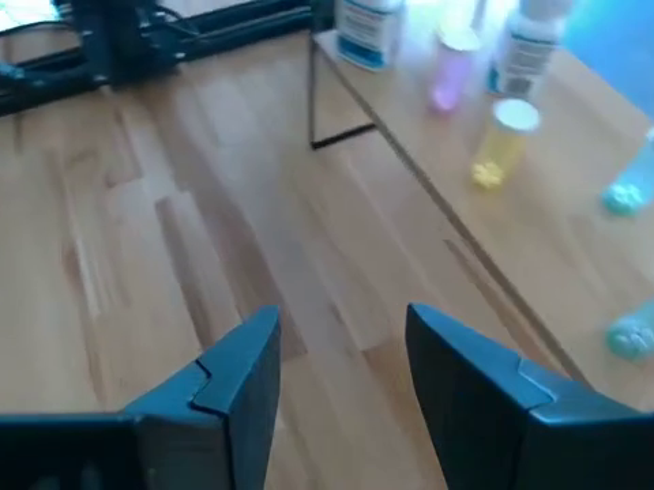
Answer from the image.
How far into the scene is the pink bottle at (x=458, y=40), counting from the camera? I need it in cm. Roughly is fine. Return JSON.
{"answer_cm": 30}
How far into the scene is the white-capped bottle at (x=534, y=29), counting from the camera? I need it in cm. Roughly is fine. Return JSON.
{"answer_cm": 31}
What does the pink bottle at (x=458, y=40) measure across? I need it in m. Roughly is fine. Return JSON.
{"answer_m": 0.03}
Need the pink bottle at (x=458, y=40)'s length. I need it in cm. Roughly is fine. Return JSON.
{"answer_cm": 6}
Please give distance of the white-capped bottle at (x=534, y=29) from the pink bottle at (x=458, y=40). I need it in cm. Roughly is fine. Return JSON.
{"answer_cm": 6}
